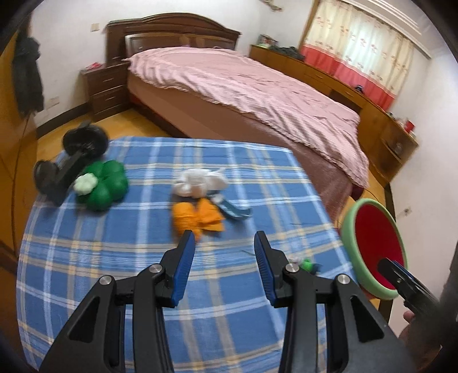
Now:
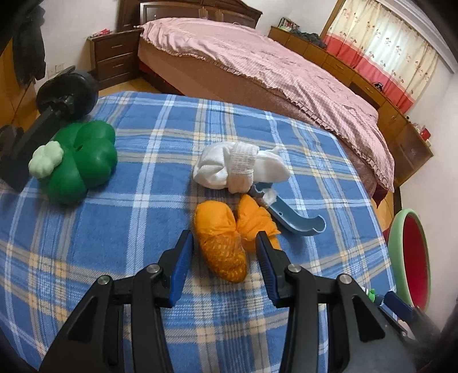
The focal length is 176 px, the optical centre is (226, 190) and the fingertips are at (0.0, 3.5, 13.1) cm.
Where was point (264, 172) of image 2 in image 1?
[212, 184]
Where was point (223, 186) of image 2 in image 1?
[188, 194]
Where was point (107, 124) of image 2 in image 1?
[118, 162]
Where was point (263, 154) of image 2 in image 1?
[211, 174]
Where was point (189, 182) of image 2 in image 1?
[170, 194]
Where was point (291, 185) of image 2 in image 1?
[238, 191]
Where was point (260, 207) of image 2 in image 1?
[211, 205]
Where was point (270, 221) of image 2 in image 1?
[217, 212]
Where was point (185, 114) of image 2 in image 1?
[168, 152]
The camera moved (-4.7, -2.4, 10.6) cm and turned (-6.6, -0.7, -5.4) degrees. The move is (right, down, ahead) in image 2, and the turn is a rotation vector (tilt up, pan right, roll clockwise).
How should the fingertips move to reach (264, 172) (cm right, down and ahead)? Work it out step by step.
Match in image 1: (212, 184)
Lens distortion: small
Corrected for the turn = (212, 184) rotated by (6.6, 0.7, 5.4) degrees = (216, 162)
Shift in x = 216 - 264 = -48 px
Pixels from centre = 216 - 226 = -10 px
Depth = (focal length × move right - pixels from centre × move ahead) / shift = (176 × (-4.7) - (-10) × 10.6) / (-48) = (-827.2 - (-106)) / (-48) = -721.2 / (-48) = 15.0 cm
Right of the camera = (x - centre x) × depth / focal length = (264 - 226) × 15.0 / 176 = 3.2 cm
Down from the camera = (y - centre y) × depth / focal length = (172 - 190) × 15.0 / 176 = -1.5 cm
Offset = (right, down, depth) - fingertips = (3.2, -1.5, 15.0) - (0.0, 3.5, 13.1) = (3.2, -5.0, 1.9) cm
Between the fingers? no
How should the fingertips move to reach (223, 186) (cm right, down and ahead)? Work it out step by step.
Match in image 1: (188, 194)
Lens distortion: small
Corrected for the turn = (188, 194) rotated by (6.6, 0.7, 5.4) degrees = (191, 170)
Shift in x = 191 - 223 = -32 px
Pixels from centre = 191 - 226 = -35 px
Depth = (focal length × move right - pixels from centre × move ahead) / shift = (176 × (-4.7) - (-35) × 10.6) / (-32) = (-827.2 - (-371)) / (-32) = -456.2 / (-32) = 14.3 cm
Right of the camera = (x - centre x) × depth / focal length = (223 - 226) × 14.3 / 176 = -0.2 cm
Down from the camera = (y - centre y) × depth / focal length = (186 - 190) × 14.3 / 176 = -0.3 cm
Offset = (right, down, depth) - fingertips = (-0.2, -0.3, 14.3) - (0.0, 3.5, 13.1) = (-0.2, -3.8, 1.2) cm
Between the fingers? no
